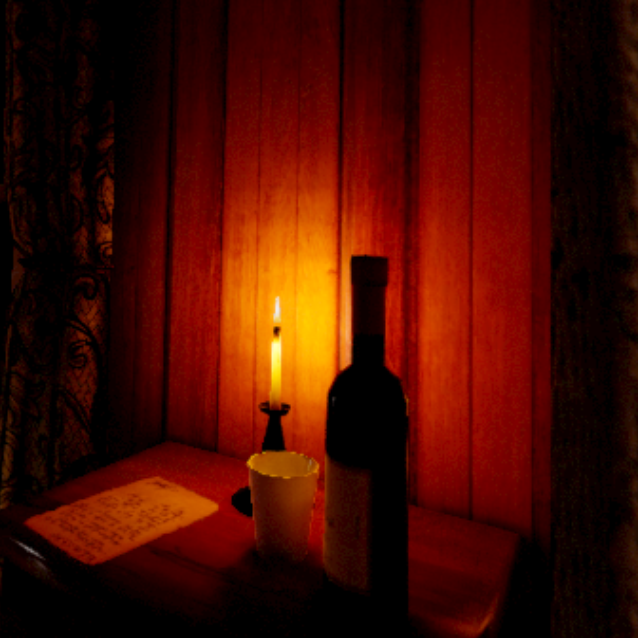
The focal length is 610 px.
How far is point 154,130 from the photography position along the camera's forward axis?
146 cm

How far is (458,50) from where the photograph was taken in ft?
3.74

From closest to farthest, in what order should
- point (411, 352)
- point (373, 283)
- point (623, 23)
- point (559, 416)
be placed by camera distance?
1. point (623, 23)
2. point (559, 416)
3. point (373, 283)
4. point (411, 352)

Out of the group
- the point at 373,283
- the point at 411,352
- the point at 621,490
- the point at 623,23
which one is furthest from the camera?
the point at 411,352

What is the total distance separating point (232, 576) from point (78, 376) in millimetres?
691

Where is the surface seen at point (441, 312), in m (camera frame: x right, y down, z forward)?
(0.22, -0.02, 1.22)

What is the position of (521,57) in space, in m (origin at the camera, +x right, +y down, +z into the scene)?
(0.36, -0.48, 1.10)

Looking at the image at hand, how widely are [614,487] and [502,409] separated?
2.34 feet

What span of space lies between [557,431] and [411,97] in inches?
30.1

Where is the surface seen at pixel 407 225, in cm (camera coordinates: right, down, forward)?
(17, -19, 122)

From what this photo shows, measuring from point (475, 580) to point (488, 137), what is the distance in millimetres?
723

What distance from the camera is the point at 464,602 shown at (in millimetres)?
962

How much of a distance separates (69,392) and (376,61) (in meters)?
1.03

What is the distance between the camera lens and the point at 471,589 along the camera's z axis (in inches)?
39.3

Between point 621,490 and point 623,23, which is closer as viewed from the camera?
point 623,23

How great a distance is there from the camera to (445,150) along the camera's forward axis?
117 centimetres

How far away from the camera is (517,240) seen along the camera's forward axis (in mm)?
1144

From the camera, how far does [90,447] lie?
1.44 meters

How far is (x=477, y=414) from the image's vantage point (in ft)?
3.98

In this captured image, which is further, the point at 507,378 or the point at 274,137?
the point at 274,137

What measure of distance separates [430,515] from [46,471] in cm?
93

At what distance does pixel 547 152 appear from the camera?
3.62 feet

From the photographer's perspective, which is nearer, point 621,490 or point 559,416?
point 621,490
